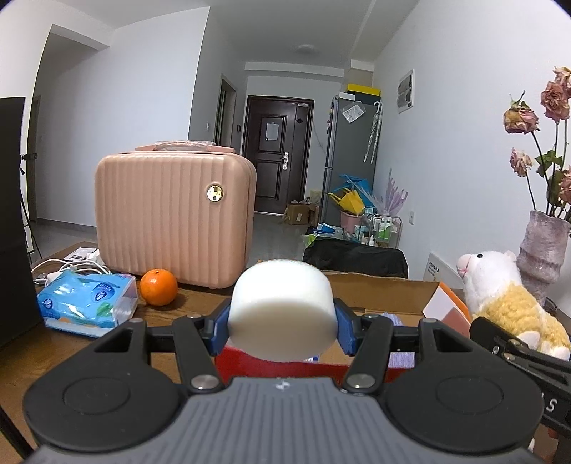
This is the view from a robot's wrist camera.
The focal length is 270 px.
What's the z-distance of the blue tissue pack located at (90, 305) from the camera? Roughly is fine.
Depth: 11 inches.
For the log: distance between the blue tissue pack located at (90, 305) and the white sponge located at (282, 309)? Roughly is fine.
It's about 12 inches.
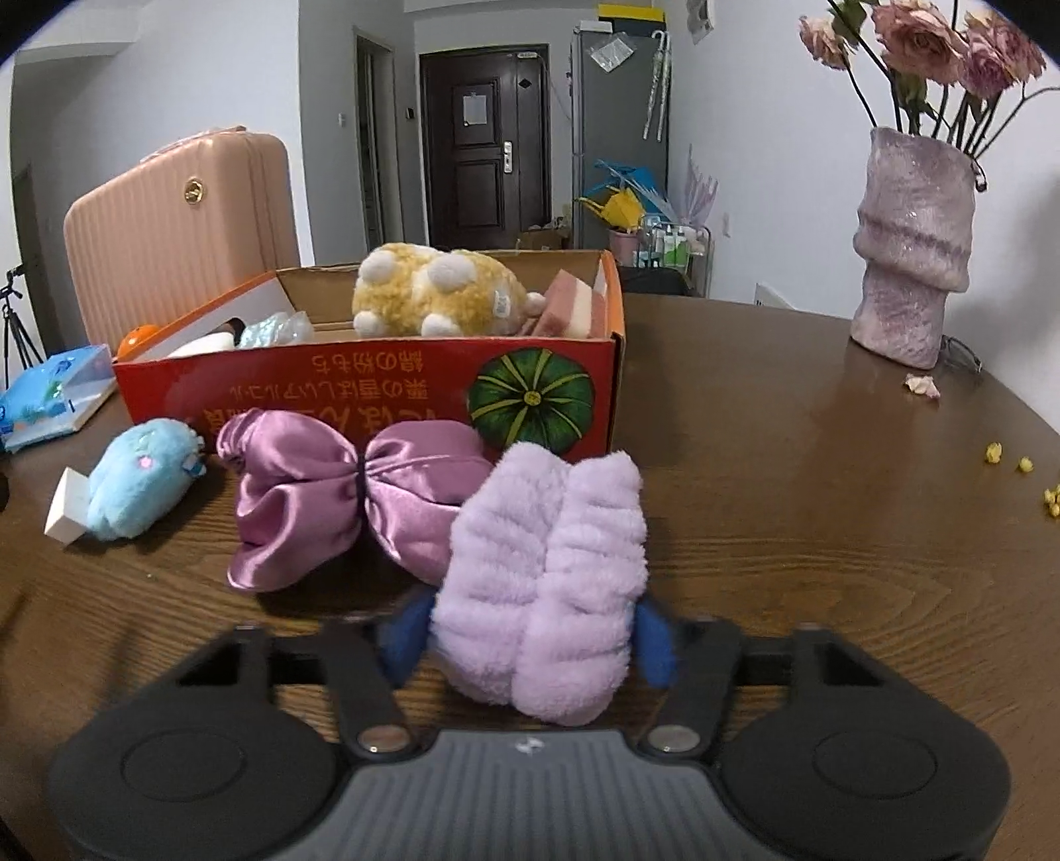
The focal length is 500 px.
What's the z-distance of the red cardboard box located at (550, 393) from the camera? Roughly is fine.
Depth: 9 inches.
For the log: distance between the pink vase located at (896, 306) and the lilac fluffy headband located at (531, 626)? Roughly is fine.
It's about 19 inches.
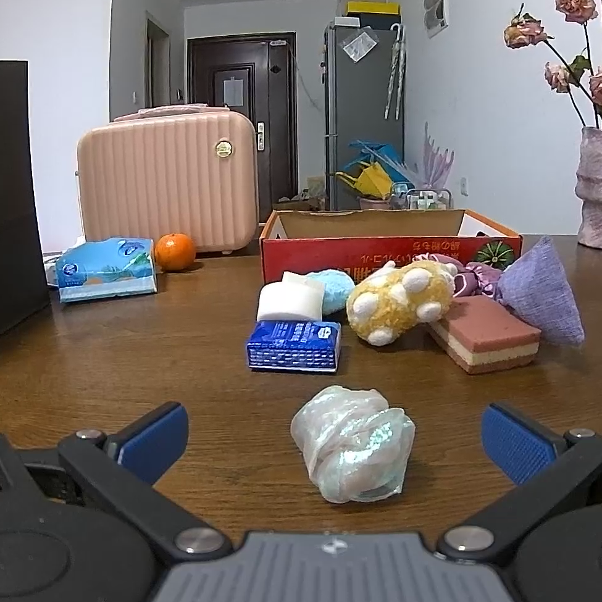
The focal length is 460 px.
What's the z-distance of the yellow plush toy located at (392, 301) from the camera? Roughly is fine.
Depth: 16 inches.
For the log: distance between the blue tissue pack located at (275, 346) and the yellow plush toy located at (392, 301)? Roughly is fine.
It's about 4 inches.
